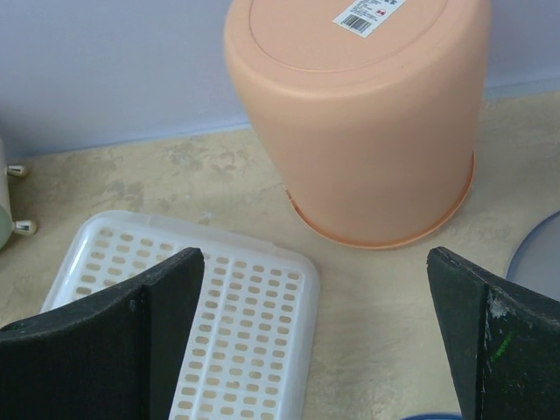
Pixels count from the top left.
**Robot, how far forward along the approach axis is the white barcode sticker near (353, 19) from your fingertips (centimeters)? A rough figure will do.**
19

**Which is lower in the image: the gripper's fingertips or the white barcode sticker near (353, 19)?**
the gripper's fingertips

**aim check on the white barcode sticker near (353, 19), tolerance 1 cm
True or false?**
false

